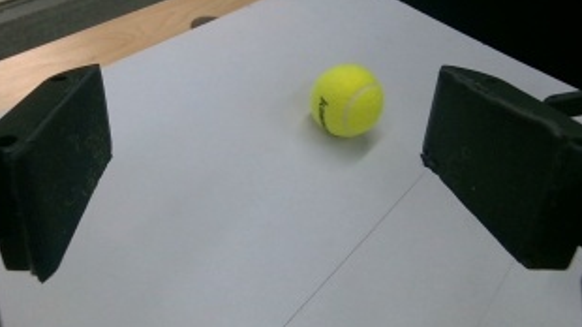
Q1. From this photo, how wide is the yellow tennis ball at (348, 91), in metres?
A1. 0.062

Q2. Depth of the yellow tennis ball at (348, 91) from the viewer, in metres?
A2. 0.352

